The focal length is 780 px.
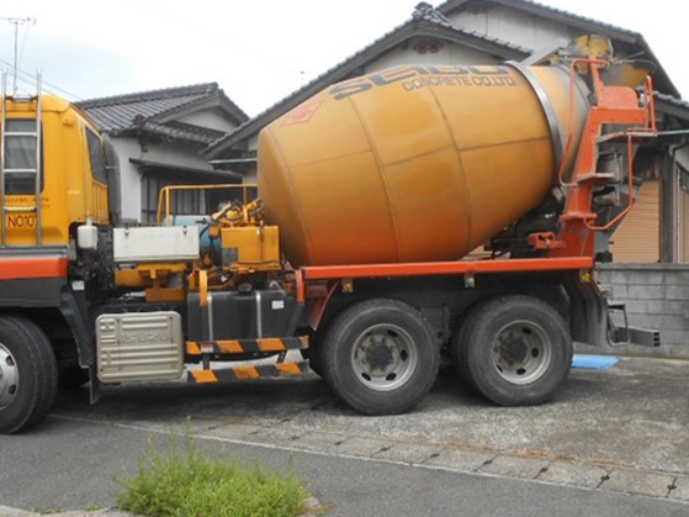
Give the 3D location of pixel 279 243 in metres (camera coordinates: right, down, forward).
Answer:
(-0.60, -0.14, 7.17)

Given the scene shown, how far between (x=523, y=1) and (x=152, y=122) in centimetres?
762

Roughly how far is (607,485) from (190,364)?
12.4ft

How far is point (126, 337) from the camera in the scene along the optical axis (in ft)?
22.2

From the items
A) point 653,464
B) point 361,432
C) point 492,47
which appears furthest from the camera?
point 492,47

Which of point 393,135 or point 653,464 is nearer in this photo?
point 653,464

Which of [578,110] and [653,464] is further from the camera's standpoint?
[578,110]

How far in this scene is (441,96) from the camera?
6921mm

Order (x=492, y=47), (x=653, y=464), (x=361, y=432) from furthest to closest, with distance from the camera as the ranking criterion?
(x=492, y=47)
(x=361, y=432)
(x=653, y=464)

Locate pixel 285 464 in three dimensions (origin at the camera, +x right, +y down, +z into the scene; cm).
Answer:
(-41, 144, 549)

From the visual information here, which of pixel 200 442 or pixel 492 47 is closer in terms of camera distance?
pixel 200 442

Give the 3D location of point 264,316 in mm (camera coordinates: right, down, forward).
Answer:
(-714, 516, 6974)

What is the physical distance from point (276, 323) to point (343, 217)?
3.67 ft

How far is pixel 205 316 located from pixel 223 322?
17cm

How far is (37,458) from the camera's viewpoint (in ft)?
19.4

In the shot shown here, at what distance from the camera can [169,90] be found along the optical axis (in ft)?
63.8

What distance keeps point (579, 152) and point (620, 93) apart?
0.72 meters

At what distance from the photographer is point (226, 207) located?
25.3 feet

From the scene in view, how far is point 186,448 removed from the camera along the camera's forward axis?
6019 millimetres

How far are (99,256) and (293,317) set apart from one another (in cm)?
185

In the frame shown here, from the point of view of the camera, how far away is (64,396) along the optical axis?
820 centimetres

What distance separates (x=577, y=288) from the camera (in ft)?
24.9

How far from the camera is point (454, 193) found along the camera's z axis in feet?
22.8
